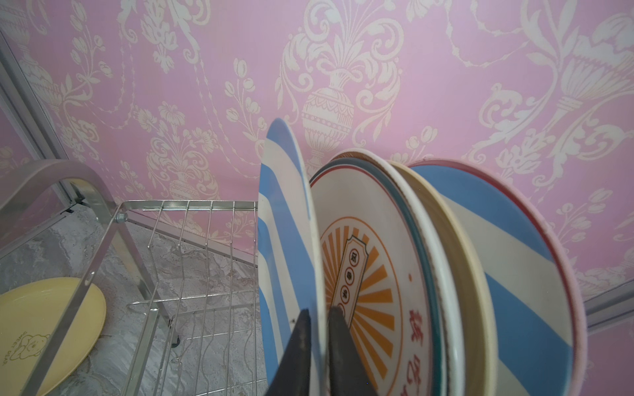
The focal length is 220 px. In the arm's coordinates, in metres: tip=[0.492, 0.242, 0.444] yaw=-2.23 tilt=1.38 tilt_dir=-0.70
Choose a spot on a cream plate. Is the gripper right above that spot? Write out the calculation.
Cream plate: at (472, 287)
Spot straight below the gripper: (316, 319)
Error right in the image ~ 0.067 m
Error up in the image ~ 0.010 m
Image right, in the arm's axes = (cos(yaw), sin(yaw)) = (cos(-2.23), sin(-2.23)) = (-0.612, -0.790)
Image up, in the arm's axes = (-sin(yaw), cos(yaw)) = (0.790, -0.612)
Move = error right * image right + error up * image up = 0.067 * (-0.612, -0.790) + 0.010 * (0.790, -0.612) = (-0.033, -0.059) m
Target = tip + move = (0.492, 0.242) + (-0.033, -0.059) = (0.459, 0.183) m
Distance to move = sqrt((-0.033)**2 + (-0.059)**2) = 0.068 m
Lined up (within 0.02 m)? 0.068 >= 0.02, so no
